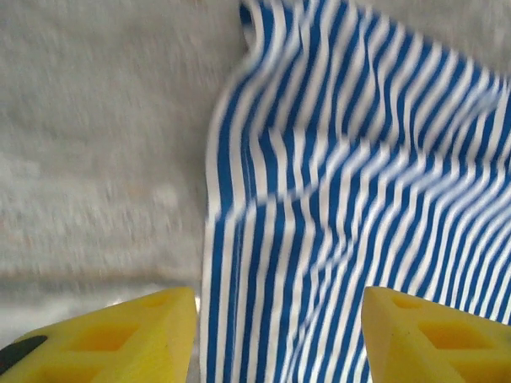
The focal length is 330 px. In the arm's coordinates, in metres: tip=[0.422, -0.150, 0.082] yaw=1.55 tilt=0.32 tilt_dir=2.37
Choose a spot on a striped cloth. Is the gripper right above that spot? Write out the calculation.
Striped cloth: pixel (373, 159)
Spot straight below the gripper: (247, 227)
Gap right in the picture ≈ 0.062 m
Gap up in the picture ≈ 0.030 m
Picture right, in the arm's axes = (cos(yaw), sin(yaw)) = (cos(1.55), sin(1.55)) = (0.021, 1.000)
Picture up, in the arm's axes = (-sin(yaw), cos(yaw)) = (-1.000, 0.021)
Move = gap right × picture right + gap up × picture up = 0.062 × (0.021, 1.000) + 0.030 × (-1.000, 0.021) = (-0.029, 0.063) m
Target = tip + move = (0.422, -0.150) + (-0.029, 0.063) = (0.393, -0.087) m
Distance to move = √((-0.029)² + 0.063²) = 0.069 m
Lined up (within 0.02 m)? 0.069 ≥ 0.02, so no
